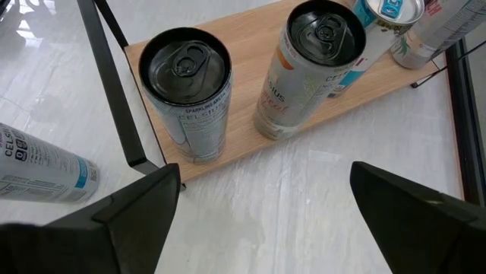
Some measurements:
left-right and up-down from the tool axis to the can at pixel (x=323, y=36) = right: 4.3 cm; up: 6.1 cm
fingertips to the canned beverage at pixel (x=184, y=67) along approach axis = 5.6 cm
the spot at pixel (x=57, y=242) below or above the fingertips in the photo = below
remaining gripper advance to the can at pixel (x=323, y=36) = 8.1 cm
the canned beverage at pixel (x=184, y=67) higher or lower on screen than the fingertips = higher
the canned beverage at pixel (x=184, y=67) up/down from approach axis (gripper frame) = up: 4.3 cm
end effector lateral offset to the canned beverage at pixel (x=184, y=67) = left: 4.5 cm
